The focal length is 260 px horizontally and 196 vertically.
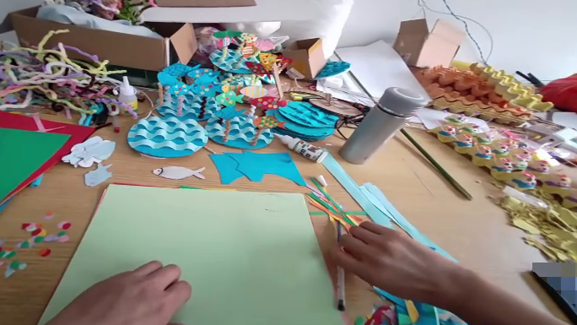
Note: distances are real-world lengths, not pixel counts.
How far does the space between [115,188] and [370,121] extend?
45.1 cm

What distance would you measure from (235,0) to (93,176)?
0.69 meters

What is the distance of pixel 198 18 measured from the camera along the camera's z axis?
0.58 m

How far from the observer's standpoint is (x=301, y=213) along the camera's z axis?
445 millimetres

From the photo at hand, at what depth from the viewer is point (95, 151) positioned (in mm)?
399

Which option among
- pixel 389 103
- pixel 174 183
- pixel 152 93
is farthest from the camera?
pixel 152 93

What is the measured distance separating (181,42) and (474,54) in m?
1.32

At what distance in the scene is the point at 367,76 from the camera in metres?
0.83

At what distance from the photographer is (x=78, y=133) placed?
1.312 feet

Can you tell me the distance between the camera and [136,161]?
1.383ft

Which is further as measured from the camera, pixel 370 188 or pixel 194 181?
pixel 370 188

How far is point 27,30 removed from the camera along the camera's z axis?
39.9 cm

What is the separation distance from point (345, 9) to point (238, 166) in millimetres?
821

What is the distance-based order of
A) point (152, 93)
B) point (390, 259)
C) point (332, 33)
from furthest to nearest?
1. point (332, 33)
2. point (152, 93)
3. point (390, 259)

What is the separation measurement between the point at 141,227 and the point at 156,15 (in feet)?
2.02

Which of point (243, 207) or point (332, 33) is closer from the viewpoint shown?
point (243, 207)

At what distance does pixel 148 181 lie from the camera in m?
0.41

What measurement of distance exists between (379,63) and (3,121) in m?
1.01

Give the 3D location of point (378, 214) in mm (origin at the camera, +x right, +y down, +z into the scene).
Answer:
(137, 103, 489)

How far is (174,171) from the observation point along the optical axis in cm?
43.1

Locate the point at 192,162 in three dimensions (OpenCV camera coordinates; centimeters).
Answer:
(-16.9, 0.1, 45.4)

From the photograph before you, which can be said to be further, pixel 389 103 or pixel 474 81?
pixel 474 81

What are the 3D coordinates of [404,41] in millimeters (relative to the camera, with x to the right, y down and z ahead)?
(453, -619, 1002)
